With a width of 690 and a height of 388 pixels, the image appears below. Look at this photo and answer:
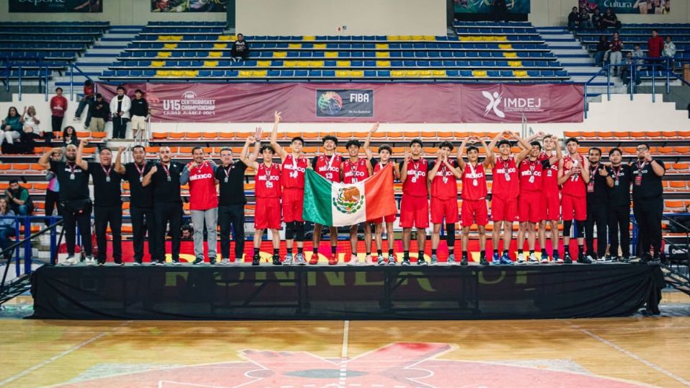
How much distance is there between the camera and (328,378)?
692cm

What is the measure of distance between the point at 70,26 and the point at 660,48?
21146mm

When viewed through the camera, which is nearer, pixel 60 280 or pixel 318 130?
pixel 60 280

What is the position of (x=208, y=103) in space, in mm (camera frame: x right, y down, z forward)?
(-3751, -2491, 19127)

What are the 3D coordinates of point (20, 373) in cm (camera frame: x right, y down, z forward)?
(-338, 187, 724)

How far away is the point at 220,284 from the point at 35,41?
18.8 m

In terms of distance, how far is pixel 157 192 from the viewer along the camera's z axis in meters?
10.2

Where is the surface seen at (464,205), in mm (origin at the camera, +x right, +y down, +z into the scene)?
(1765, 165, 10241)

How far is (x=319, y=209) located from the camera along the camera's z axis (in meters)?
10.2

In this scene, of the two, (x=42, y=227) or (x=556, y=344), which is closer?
(x=556, y=344)

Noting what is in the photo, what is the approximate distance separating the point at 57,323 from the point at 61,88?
35.9 feet

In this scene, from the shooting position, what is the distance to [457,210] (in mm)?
10335

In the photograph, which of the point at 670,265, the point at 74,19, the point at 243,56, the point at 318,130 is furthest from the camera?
the point at 74,19

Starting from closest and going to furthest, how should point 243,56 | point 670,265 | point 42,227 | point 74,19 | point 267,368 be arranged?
point 267,368
point 670,265
point 42,227
point 243,56
point 74,19

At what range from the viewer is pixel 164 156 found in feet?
34.0

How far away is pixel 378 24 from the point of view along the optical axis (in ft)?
81.8

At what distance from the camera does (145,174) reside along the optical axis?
1026 cm

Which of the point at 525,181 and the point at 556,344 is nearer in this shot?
the point at 556,344

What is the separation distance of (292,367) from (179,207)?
12.8 feet

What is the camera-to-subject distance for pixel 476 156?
1033 centimetres

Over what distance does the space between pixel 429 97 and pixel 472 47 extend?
20.3 feet

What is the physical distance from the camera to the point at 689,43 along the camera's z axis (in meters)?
24.9

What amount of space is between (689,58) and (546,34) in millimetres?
6253
